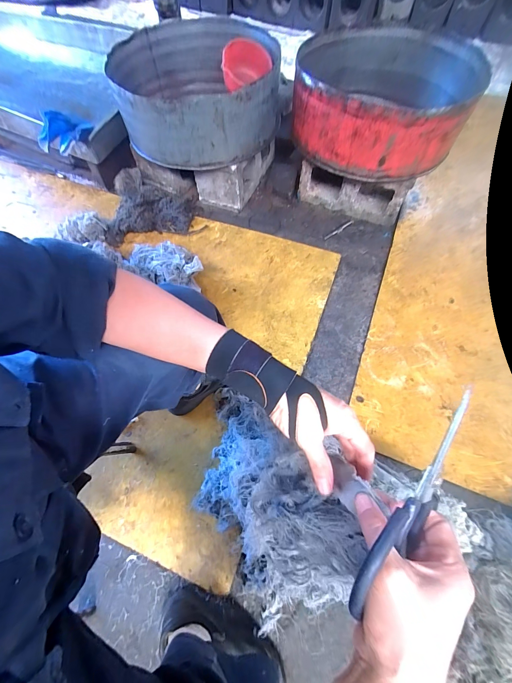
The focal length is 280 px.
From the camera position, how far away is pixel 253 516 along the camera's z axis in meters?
0.51

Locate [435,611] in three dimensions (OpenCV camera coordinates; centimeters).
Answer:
(12.0, 18.0, 18.8)

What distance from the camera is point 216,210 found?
43.73 inches

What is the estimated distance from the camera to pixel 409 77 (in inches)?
38.14

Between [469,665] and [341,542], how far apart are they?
0.59 meters

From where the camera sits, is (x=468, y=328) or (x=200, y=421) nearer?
(x=200, y=421)

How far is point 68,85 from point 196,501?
2.03 meters

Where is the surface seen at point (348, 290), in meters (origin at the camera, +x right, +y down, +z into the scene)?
(0.303, -0.169, 0.928)

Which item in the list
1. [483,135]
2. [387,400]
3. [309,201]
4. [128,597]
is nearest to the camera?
[128,597]

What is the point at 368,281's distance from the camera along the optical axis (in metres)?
0.94

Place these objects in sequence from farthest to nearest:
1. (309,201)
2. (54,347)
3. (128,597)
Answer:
(309,201)
(128,597)
(54,347)

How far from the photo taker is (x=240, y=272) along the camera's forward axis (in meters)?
0.97

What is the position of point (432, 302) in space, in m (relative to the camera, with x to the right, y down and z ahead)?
(0.562, -0.123, 0.899)

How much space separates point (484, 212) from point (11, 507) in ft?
4.85

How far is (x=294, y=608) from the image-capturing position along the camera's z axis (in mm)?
591

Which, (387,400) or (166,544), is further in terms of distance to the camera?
(387,400)

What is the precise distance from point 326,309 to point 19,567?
84.2cm

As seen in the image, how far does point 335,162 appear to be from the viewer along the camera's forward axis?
862 mm

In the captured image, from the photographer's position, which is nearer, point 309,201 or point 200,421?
point 200,421

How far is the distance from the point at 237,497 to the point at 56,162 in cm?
155.3

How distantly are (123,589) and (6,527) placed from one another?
0.57 meters

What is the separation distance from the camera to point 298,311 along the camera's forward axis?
899mm

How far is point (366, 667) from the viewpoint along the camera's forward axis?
0.615 ft
